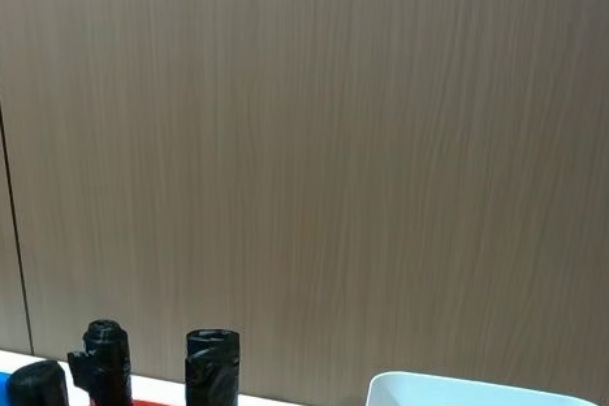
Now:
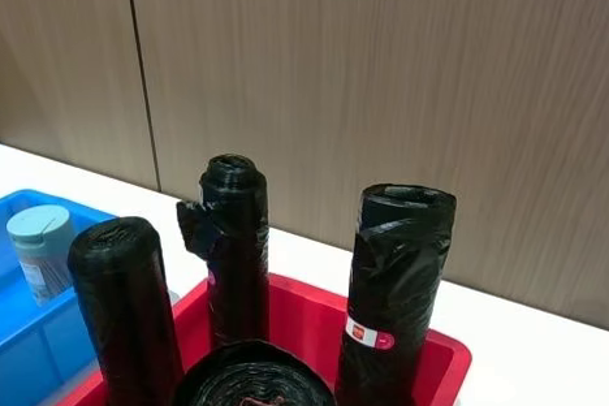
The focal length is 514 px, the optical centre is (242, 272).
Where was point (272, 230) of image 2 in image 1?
[133, 375]
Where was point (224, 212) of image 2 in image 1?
[100, 356]
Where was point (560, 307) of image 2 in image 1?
[334, 405]
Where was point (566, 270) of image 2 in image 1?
[332, 378]
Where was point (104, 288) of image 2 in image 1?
[31, 404]
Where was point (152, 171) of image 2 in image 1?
[27, 340]
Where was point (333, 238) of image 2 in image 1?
[177, 377]
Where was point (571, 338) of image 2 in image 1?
out of view
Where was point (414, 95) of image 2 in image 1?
[220, 274]
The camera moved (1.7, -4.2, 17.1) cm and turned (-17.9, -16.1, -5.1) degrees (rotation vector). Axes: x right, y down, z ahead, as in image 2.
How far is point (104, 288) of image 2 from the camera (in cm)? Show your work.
Same point in image 1: (31, 404)
Lens distortion: small
With the camera's turn undone = (31, 404) rotated by (17.9, 16.1, 5.1) degrees = (187, 225)
Shift in x = 187 - 104 = 83 px
Pixels from centre = 187 - 242 = -55 px
Depth = (focal length * move right - pixels from centre * move ahead) / shift = (514 * 1.7 - (-55) * 17.1) / 83 = (873.8 - (-940.5)) / 83 = 1814.3 / 83 = 21.9 cm
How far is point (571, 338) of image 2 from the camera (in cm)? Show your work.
Same point in image 1: out of view, so can't triangulate
Estimated depth ≈ 39.9 cm
